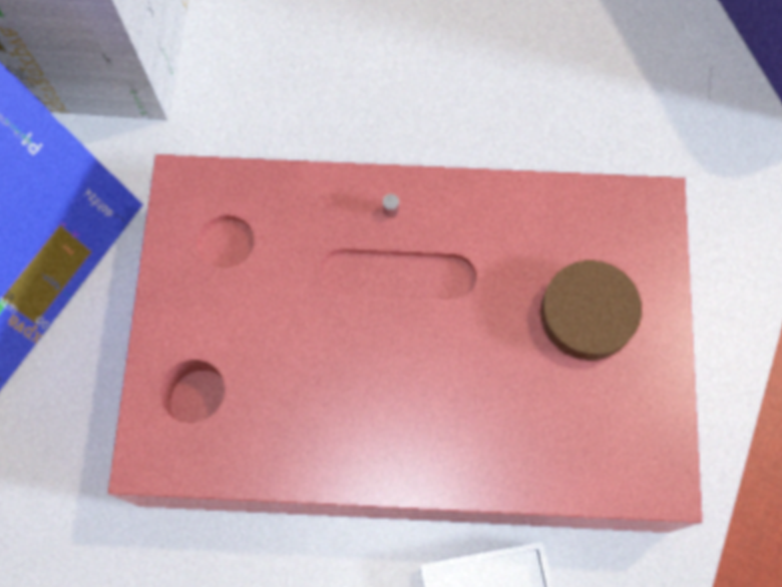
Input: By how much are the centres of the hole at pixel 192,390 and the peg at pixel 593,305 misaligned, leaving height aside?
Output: 0.132 metres
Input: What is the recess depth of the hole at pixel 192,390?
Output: 0.016 metres
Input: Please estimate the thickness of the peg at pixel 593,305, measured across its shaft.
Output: 0.032 metres
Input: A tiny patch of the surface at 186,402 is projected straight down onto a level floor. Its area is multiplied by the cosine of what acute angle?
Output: 0°
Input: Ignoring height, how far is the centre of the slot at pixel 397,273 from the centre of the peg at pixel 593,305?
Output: 0.064 metres
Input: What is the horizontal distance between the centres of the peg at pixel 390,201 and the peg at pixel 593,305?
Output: 0.075 metres
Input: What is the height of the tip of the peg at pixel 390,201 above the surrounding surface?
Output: 0.008 metres
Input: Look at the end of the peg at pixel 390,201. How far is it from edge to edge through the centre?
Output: 0.005 metres
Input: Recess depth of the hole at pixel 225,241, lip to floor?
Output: 0.004 metres
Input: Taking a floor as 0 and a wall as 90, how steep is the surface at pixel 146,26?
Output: 90°
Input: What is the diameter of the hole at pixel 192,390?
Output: 0.021 metres
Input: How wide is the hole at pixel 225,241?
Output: 0.019 metres
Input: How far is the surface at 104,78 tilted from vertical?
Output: 0°
